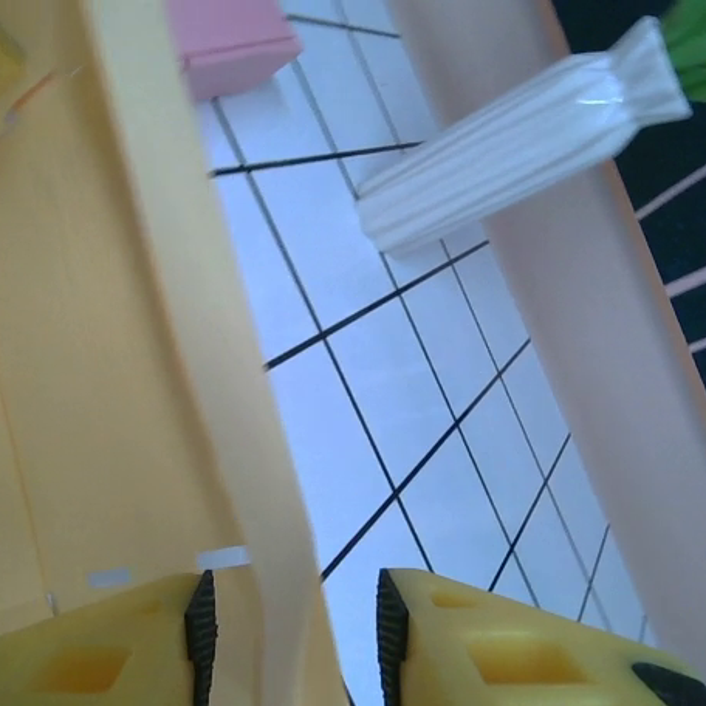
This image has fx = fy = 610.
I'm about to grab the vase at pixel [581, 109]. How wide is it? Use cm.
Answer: It's about 5.5 centimeters across.
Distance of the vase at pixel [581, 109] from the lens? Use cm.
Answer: It's 31.1 centimeters away.
